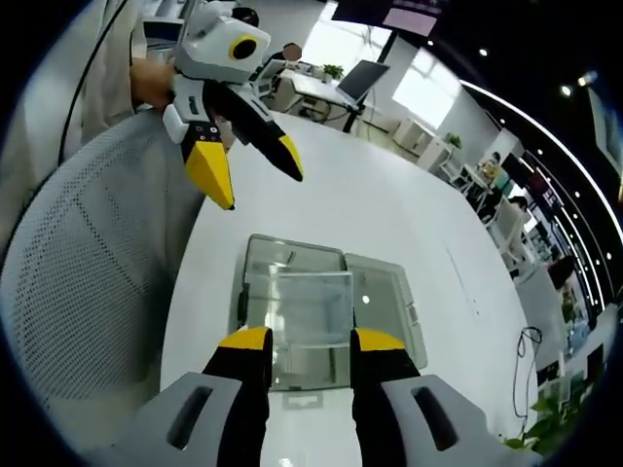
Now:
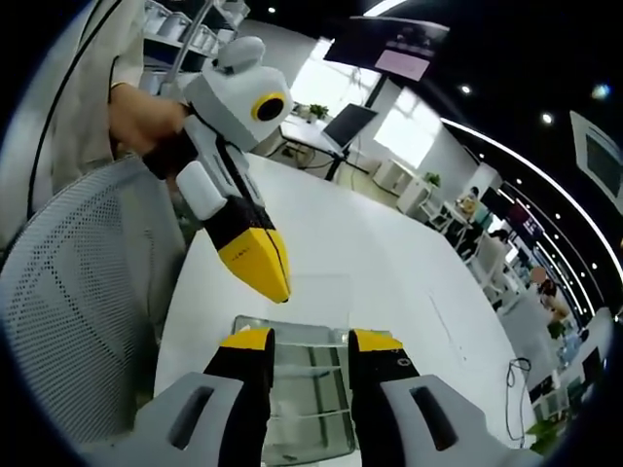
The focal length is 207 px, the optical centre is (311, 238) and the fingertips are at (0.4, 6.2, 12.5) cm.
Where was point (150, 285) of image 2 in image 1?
[170, 220]
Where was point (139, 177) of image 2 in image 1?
[156, 127]
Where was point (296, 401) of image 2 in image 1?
[306, 327]
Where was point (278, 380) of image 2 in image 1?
[290, 304]
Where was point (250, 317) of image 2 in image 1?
[263, 237]
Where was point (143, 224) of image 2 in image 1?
[162, 167]
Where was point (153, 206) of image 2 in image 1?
[170, 153]
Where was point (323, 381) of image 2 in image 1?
[334, 307]
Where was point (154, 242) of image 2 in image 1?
[173, 184]
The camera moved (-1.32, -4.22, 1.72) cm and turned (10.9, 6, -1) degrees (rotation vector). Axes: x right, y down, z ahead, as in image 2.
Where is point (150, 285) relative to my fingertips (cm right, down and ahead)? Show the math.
Same point in image 1: (170, 220)
Lens distortion: too large to triangulate
Estimated depth ≈ 19.6 cm
Right of the camera ≈ -20.3 cm
Down from the camera ≈ 6.0 cm
From the fingertips = (right, down, depth) - fingertips = (-20.3, 6.0, 19.6) - (0.4, 6.2, 12.5) = (-20.7, -0.2, 7.1) cm
Would the fingertips close on that exact spot? no
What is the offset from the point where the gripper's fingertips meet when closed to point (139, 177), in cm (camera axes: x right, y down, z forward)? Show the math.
Same point in image 1: (156, 127)
Lens distortion: too large to triangulate
Estimated depth ≈ 16.5 cm
Right of the camera ≈ -19.5 cm
Down from the camera ≈ -6.9 cm
From the fingertips = (right, down, depth) - fingertips = (-19.5, -6.9, 16.5) - (0.4, 6.2, 12.5) = (-19.9, -13.1, 4.0) cm
Would the fingertips close on that exact spot? no
